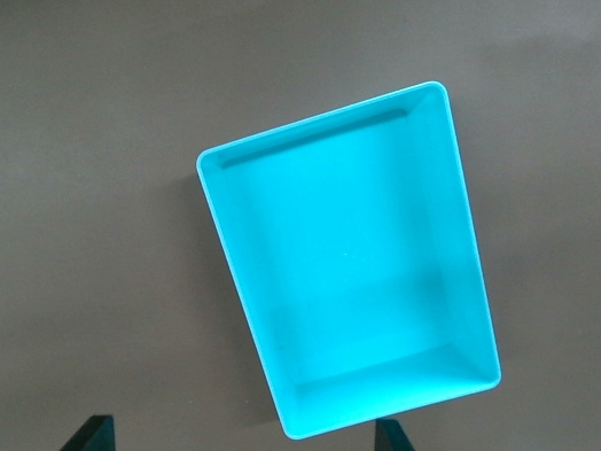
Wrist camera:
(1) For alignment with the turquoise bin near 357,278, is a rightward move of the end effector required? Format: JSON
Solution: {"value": true}
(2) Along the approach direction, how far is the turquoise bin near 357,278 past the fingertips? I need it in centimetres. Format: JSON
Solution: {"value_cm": 38}
